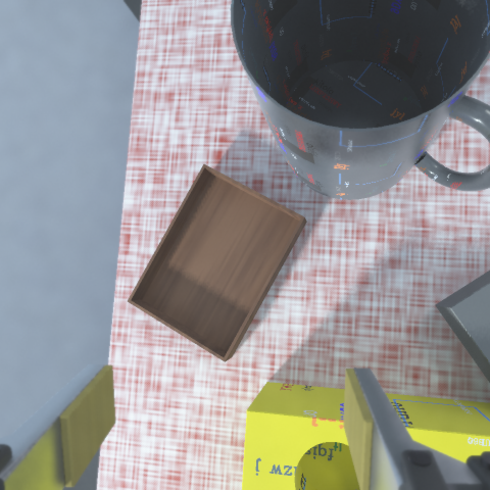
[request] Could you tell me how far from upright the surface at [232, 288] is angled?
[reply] 90°
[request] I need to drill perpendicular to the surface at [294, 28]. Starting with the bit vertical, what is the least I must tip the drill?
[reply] 89°
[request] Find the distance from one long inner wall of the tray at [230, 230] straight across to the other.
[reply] 7.2 cm
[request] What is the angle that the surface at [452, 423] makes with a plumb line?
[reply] 0°
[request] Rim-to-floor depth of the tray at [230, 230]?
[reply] 1.7 cm
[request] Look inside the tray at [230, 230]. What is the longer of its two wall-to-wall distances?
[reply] 9.9 cm
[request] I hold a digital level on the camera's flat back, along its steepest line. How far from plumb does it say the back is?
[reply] 77°
